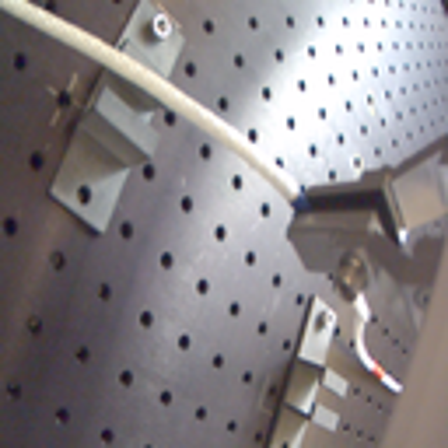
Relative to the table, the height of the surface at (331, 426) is 2.9 cm.
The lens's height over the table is 16.7 cm.
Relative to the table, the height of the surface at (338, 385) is 2.8 cm.
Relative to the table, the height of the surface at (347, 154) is 0.0 cm.
